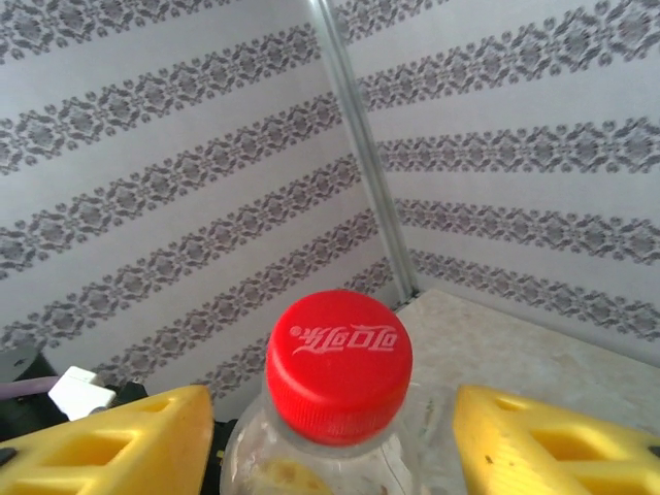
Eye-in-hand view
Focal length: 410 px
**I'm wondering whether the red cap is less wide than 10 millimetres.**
No.

